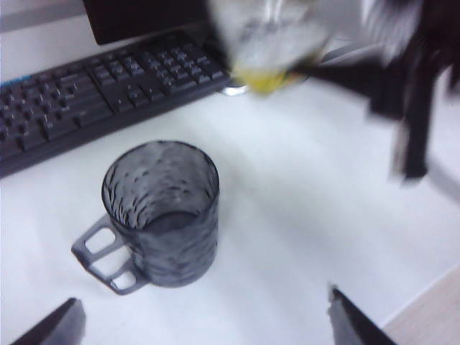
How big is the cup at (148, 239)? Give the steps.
True size ≈ 13.3 cm
Edges: (123, 294), (192, 146)
Size in pixels = √((192 - 123)² + (294 - 146)²) = 163 px
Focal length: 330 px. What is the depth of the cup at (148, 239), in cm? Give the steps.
Distance = focal length × true size / size in pixels = 330 × 13.3 / 163 = 26.9 cm
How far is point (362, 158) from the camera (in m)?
0.37
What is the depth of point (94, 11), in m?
0.33
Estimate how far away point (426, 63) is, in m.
0.15
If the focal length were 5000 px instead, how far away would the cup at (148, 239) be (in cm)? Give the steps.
Distance = focal length × true size / size in pixels = 5000 × 13.3 / 163 = 408.0 cm
